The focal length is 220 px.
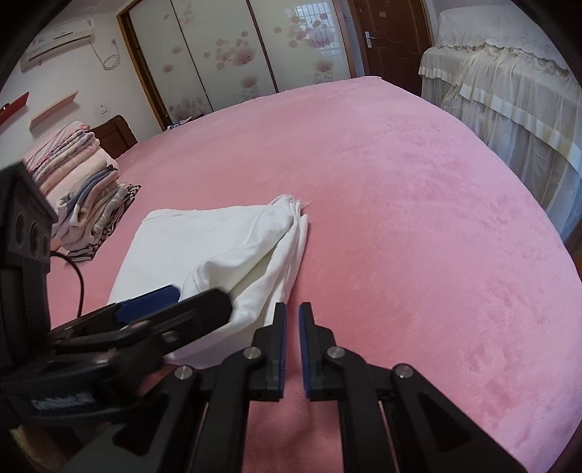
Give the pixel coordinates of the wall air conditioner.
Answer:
(58, 40)

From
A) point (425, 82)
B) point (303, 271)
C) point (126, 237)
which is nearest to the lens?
point (303, 271)

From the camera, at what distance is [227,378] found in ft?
0.215

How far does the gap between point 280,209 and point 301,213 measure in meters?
0.030

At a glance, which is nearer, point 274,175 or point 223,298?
point 223,298

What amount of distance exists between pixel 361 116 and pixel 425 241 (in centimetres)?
42.2

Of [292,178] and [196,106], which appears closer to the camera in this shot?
[292,178]

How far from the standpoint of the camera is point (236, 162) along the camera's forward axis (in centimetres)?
43.2

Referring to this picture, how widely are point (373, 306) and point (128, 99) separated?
261.5cm

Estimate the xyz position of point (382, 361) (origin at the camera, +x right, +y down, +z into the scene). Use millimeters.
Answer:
(66, 80, 138)

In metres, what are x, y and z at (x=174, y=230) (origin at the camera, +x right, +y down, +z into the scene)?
(-0.180, -0.032, 0.307)

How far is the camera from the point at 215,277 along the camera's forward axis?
0.527 ft

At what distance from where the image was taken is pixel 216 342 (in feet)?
0.452

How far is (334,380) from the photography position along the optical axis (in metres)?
0.070

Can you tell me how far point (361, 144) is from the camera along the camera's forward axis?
348 millimetres

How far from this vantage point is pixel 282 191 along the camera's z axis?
0.304 metres

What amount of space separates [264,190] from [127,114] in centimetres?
229.5

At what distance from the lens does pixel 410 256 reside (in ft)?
0.605
